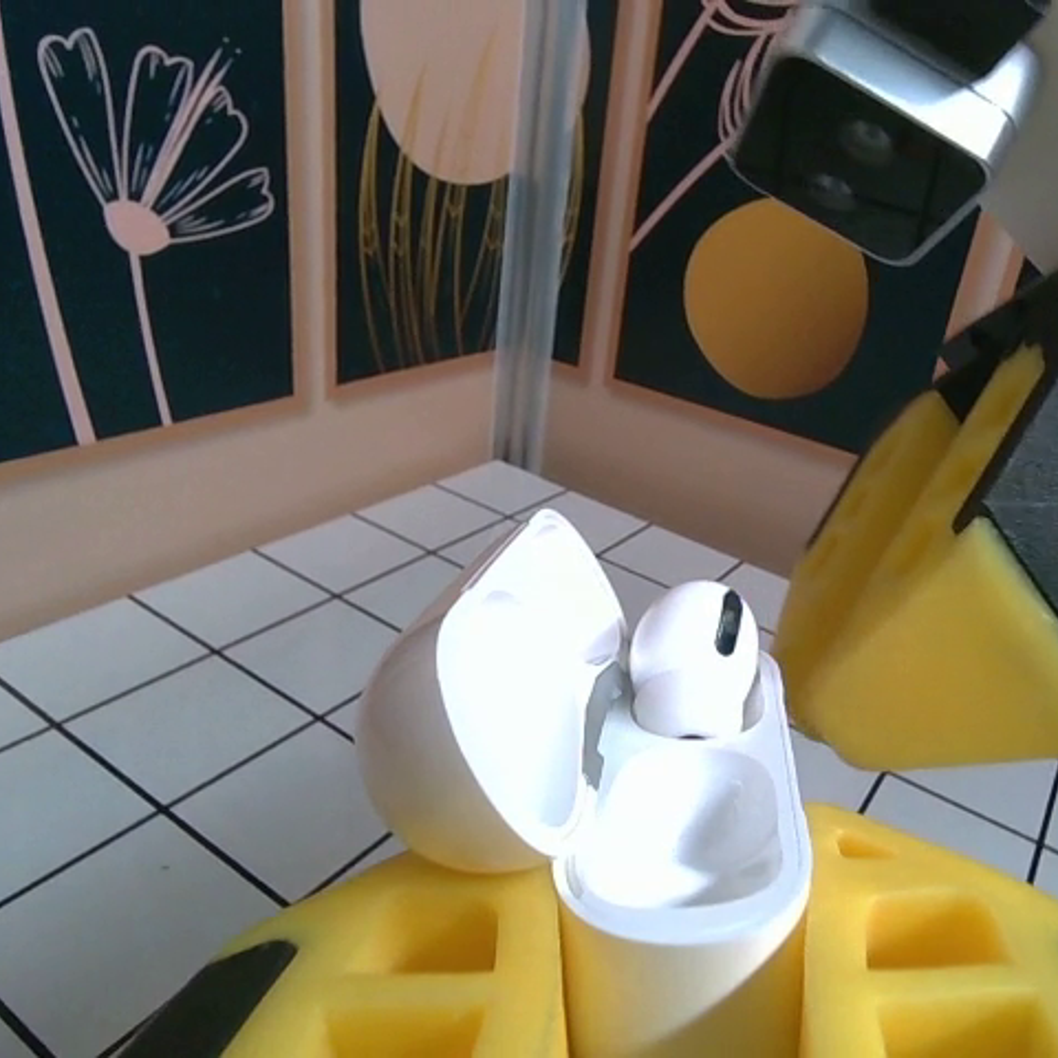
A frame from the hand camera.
Question: Would pushing the hinged lid to the right, as seen from the camera, move it toward the seated earbud @ (x=695, y=644)?
Answer: yes

Question: If the hinged lid is towed to the right on screen, is it being pulled toward the seated earbud @ (x=695, y=644)?
Answer: yes

Question: In 'the seated earbud @ (x=695, y=644) is ___ the camera than the hinged lid', which phrase, closer to or farther from, would make the sentence wrong?
Answer: closer to

